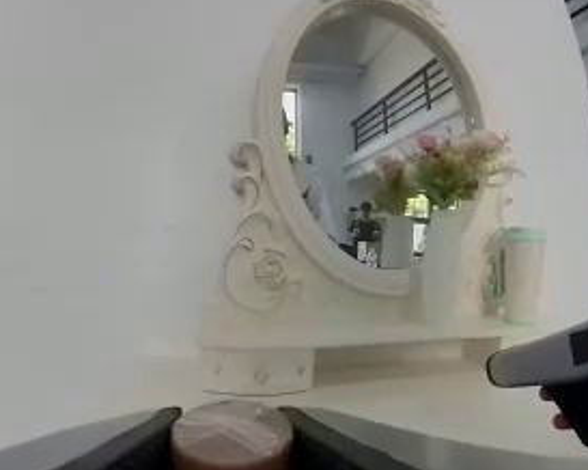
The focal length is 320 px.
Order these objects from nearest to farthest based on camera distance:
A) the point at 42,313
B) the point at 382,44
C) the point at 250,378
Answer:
the point at 250,378, the point at 42,313, the point at 382,44

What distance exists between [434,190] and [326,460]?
57.6 cm

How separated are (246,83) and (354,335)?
50.6cm

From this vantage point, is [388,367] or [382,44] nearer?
[388,367]

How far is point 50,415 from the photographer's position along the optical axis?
1.649ft

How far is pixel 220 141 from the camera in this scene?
1.958ft

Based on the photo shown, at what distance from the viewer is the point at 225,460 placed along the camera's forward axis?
7.8 cm

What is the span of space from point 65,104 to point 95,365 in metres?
0.531

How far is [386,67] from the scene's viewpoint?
0.675 meters

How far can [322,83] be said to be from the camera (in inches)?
25.05

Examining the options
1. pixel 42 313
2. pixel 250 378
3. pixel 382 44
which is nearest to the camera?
pixel 250 378

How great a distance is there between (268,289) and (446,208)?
35.6 cm

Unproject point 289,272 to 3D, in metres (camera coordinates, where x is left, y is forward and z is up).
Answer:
(0.007, 0.590, -0.069)

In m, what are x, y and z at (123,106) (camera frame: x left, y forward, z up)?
(0.321, 0.554, 0.255)

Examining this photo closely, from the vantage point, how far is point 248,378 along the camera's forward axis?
45.1cm

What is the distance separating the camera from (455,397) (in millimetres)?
481

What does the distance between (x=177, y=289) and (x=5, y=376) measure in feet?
1.430

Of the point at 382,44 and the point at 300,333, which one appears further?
the point at 382,44

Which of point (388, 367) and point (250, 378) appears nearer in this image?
point (250, 378)

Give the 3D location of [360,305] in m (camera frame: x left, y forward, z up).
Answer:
(-0.131, 0.626, -0.134)

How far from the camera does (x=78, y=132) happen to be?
533 millimetres

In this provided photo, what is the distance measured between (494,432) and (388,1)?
81.9 centimetres

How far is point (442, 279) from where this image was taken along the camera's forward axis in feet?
1.906
